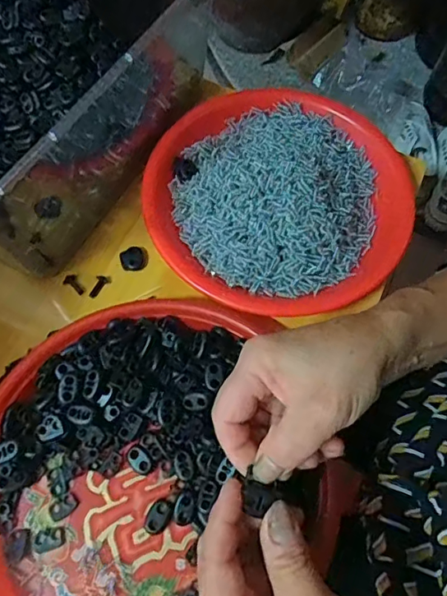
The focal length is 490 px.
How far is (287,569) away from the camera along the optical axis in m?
0.253

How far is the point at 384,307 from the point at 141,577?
228mm

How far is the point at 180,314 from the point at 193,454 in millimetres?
98

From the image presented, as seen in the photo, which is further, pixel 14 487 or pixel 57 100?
pixel 57 100

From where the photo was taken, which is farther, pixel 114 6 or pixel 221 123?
pixel 114 6

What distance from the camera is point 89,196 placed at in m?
0.408

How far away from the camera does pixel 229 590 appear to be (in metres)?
0.248

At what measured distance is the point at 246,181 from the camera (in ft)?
1.296

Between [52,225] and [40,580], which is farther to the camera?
[52,225]

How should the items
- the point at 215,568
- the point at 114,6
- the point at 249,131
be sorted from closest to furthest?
1. the point at 215,568
2. the point at 249,131
3. the point at 114,6

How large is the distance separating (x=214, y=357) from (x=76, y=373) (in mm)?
96

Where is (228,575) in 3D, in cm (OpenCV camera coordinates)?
(0.3, 13.2, 25.1)

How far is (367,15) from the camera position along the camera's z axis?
1118 millimetres

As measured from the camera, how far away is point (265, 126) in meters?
0.452

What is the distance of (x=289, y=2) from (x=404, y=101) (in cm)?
34.1

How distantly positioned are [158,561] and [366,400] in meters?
0.179

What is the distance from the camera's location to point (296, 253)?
1.277ft

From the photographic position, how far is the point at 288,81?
109.1 cm

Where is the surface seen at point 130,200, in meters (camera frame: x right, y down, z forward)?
(-0.082, -0.087, 0.437)

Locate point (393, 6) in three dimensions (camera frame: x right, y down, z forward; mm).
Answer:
(401, -691, 1085)

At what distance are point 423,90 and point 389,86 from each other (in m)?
0.109

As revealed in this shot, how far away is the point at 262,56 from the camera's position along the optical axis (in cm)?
108.8

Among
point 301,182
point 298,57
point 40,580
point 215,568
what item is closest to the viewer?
point 215,568
